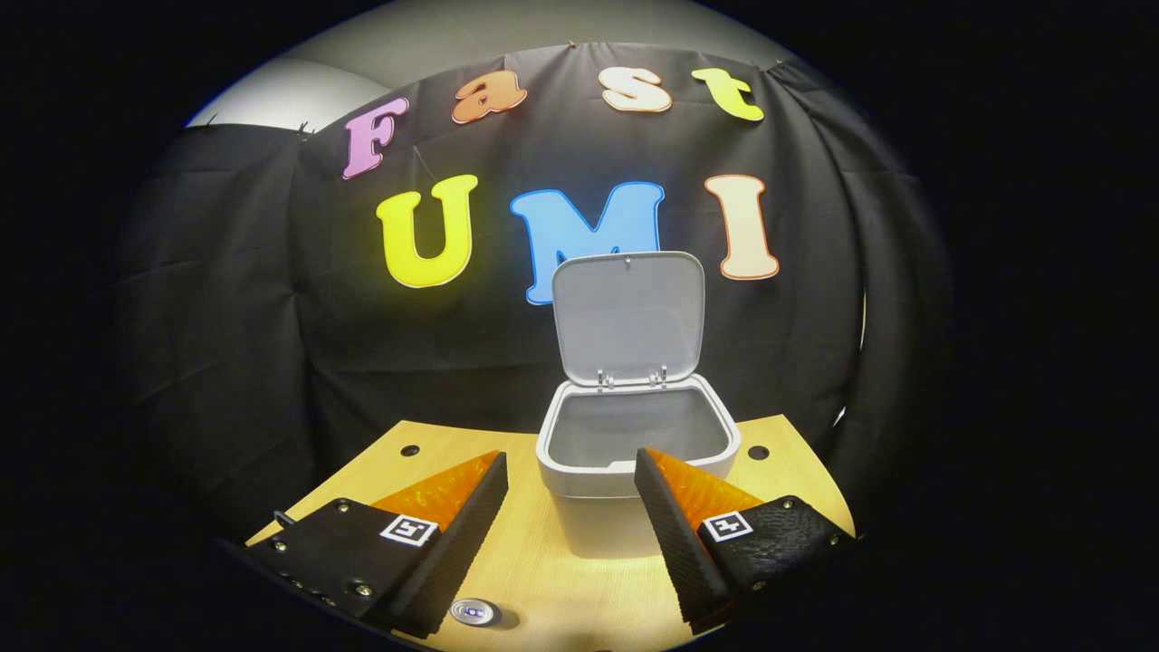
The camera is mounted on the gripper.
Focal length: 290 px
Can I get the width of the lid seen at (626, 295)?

7.5 inches

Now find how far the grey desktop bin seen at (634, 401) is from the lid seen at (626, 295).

6.4 inches

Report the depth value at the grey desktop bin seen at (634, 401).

14.9 inches

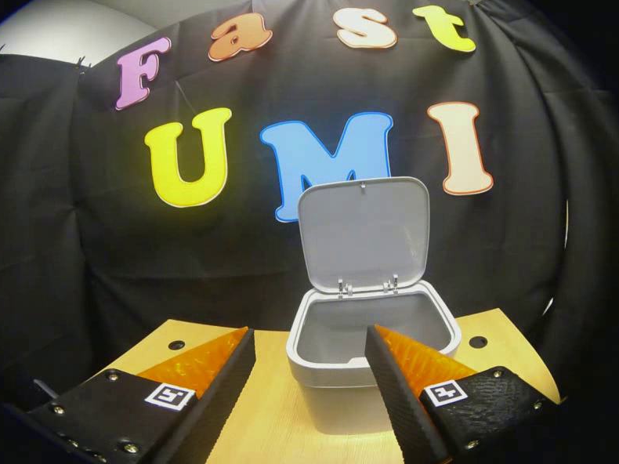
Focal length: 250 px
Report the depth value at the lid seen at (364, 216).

13.4 inches

